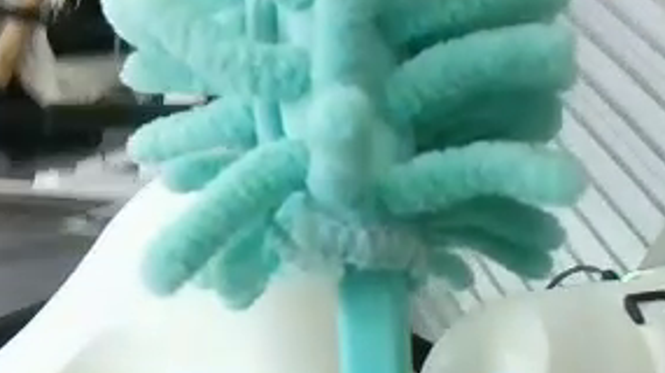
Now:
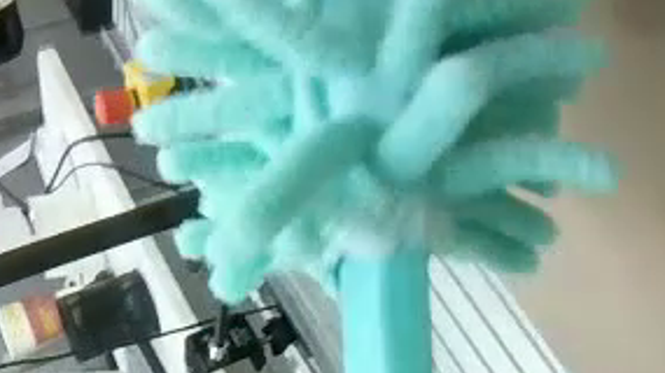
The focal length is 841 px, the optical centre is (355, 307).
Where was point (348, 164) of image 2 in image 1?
moved
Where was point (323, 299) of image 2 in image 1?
hidden
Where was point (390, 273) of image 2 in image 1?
moved
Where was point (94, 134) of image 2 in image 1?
hidden
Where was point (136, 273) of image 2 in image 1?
hidden
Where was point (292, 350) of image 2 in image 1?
hidden
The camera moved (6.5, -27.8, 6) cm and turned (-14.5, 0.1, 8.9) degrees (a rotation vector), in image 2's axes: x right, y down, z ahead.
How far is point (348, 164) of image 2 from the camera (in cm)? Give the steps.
Same point in image 1: it moved, so can't triangulate
Depth by eye ≈ 10.9 cm
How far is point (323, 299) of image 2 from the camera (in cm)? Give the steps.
Same point in image 1: hidden, so can't triangulate
Depth by eye ≈ 75.7 cm
